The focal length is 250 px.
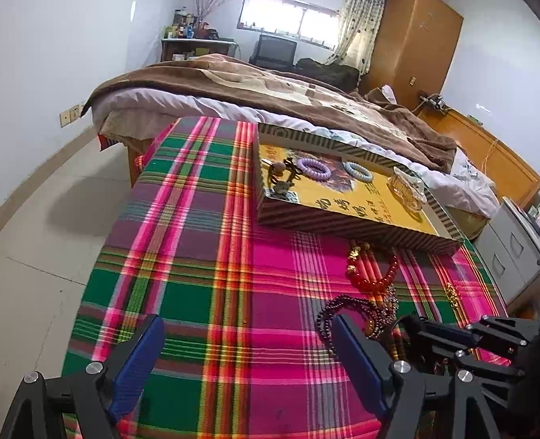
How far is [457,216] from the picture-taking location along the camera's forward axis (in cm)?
89.8

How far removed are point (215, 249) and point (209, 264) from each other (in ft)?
0.06

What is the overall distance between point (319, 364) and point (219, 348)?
0.07 metres

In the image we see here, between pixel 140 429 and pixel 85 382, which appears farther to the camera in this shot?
pixel 140 429

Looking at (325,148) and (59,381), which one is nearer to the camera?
(59,381)

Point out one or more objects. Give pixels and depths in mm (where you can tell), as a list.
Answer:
- brown blanket [273, 89]: 1075 mm
- grey drawer cabinet [513, 249]
- yellow-lined striped box lid [357, 229]: 260 mm
- wooden wardrobe [413, 37]
- red bead bracelet [371, 273]
- dark purple bead strand [349, 309]

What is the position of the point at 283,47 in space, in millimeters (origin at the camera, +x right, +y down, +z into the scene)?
(192, -1970, 2299)

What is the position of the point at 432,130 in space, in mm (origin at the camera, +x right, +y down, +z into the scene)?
(1151, -661, 1387)

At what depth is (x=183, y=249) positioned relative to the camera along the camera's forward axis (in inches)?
7.99

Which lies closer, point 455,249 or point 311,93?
point 455,249

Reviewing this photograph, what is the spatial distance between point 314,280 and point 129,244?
0.553ft

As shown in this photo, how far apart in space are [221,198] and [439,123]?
7.503ft

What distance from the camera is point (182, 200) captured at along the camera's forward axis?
25.2cm

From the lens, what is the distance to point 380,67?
2.05m

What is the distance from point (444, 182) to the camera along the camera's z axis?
85.0cm

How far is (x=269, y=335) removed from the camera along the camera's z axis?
0.16 meters

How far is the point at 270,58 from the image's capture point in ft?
7.75

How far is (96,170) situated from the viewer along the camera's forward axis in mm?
1060
